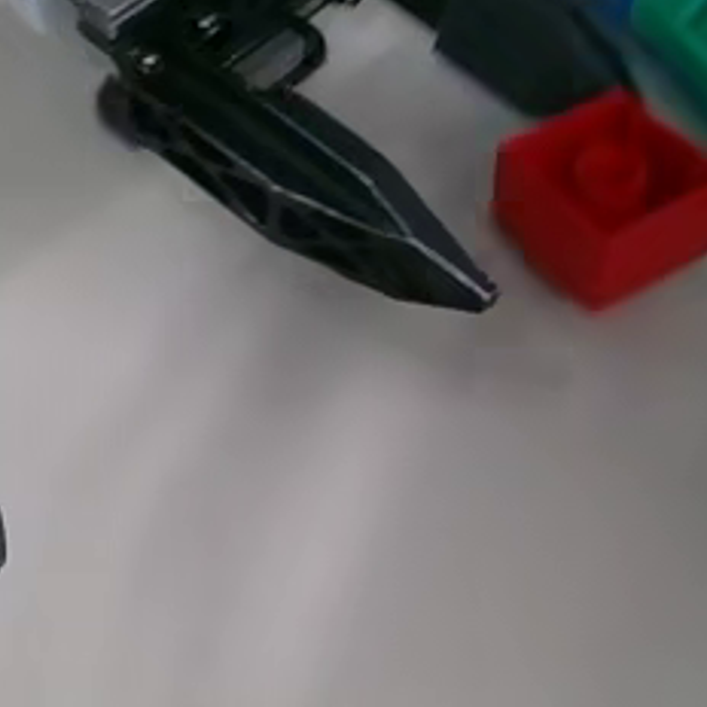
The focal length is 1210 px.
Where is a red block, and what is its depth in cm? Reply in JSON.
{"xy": [611, 202], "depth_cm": 22.1}
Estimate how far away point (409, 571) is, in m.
0.20
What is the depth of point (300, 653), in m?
0.20
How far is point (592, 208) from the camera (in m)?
0.22
